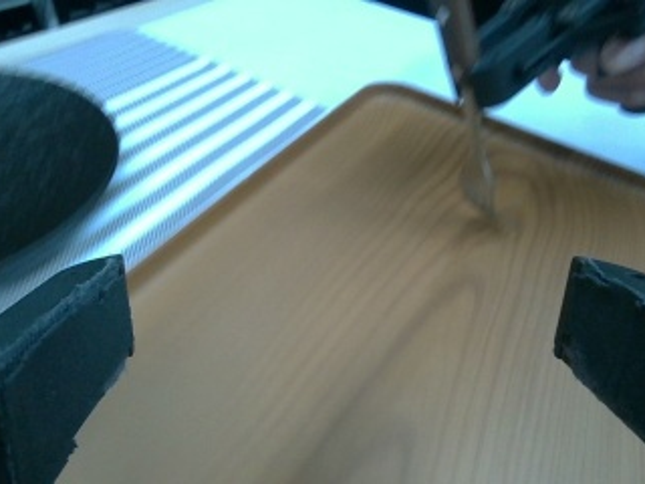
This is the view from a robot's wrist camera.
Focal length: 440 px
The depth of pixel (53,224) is twenty-one centimetres.
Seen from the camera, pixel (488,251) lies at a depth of twenty-seven centimetres.
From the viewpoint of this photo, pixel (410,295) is twenty-three centimetres away.
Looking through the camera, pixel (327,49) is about forty-four centimetres away.
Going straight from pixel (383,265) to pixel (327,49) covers twenty-nine centimetres.
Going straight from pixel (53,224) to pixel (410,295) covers nineteen centimetres.
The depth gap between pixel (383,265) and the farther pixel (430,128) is eleven centimetres.
